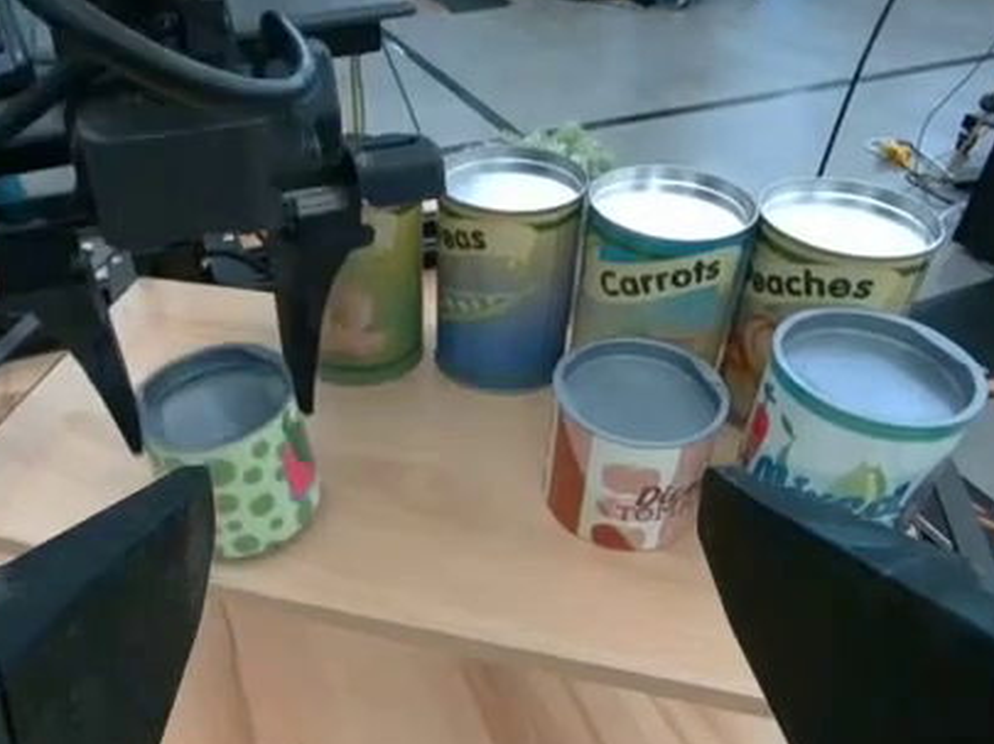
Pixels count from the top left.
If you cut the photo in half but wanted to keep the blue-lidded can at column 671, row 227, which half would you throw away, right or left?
left
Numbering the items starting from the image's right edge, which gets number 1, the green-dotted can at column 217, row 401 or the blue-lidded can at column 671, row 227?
the blue-lidded can
